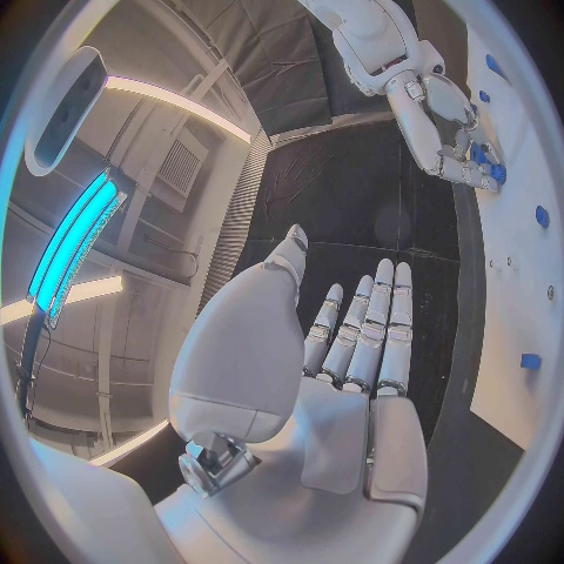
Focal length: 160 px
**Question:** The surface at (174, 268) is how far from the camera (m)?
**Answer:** 1.99 meters.

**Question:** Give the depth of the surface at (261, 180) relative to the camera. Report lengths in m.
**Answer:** 1.44 meters.

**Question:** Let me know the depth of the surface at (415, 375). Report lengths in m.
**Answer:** 0.49 meters.

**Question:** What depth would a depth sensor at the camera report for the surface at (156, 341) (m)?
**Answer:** 1.89 meters.

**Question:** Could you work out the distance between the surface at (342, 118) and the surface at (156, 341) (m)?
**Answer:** 3.13 meters.

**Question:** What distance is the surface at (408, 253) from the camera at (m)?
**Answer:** 0.62 meters.

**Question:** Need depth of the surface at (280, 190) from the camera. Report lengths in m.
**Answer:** 1.23 meters.

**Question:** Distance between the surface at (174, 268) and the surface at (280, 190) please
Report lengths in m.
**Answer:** 1.79 meters.

